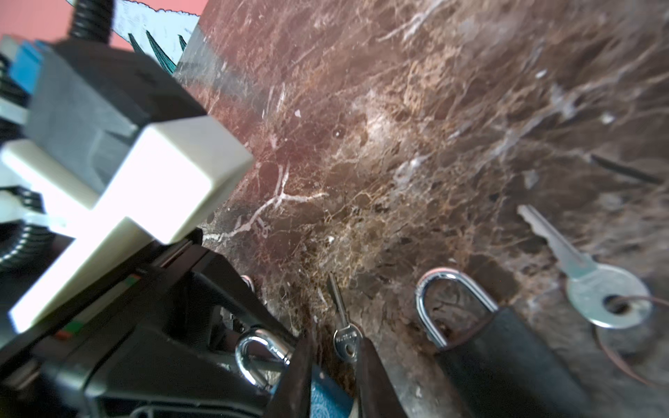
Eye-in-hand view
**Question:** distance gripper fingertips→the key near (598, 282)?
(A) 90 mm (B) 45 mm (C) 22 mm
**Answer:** (A)

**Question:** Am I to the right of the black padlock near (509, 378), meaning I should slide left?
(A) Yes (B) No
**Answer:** (B)

